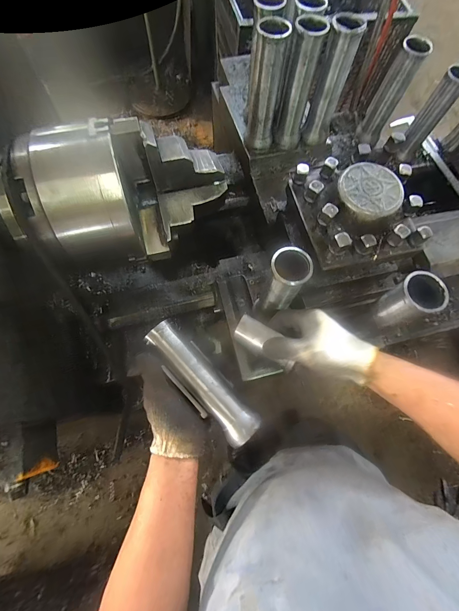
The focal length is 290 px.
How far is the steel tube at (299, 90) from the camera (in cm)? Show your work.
Endpoints: (314, 14), (290, 149)
Real span ≈ 24.7 cm
Apparent span = √((314 − 290)² + (149 − 14)²) = 137 px
Distance from the camera = focal length × real span ÷ apparent span = 290 × 24.7 ÷ 137 = 52.3 cm
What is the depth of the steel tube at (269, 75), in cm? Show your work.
Endpoints: (276, 16), (252, 149)
Real span ≈ 23.7 cm
Apparent span = √((276 − 252)² + (149 − 16)²) = 135 px
Distance from the camera = focal length × real span ÷ apparent span = 290 × 23.7 ÷ 135 = 50.9 cm
